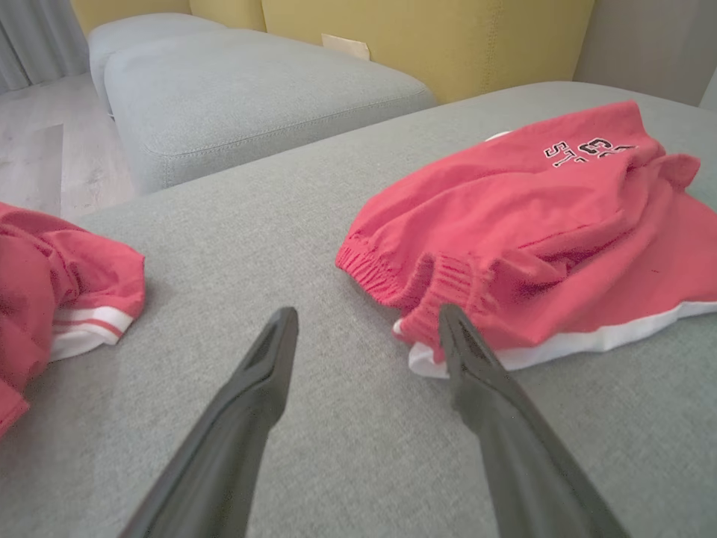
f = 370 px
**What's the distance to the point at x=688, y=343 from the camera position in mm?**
189 mm

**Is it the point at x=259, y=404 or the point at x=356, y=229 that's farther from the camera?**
The point at x=356, y=229

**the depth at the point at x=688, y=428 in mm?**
160 mm

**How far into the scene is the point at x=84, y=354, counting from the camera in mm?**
195 mm

